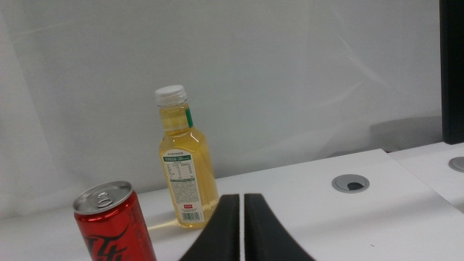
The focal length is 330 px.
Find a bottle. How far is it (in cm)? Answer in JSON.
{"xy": [184, 151], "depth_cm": 43.1}
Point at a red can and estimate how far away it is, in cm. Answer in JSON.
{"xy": [109, 217], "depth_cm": 30.7}
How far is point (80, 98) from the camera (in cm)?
55.4
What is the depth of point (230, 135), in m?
0.609
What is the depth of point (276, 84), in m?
0.588
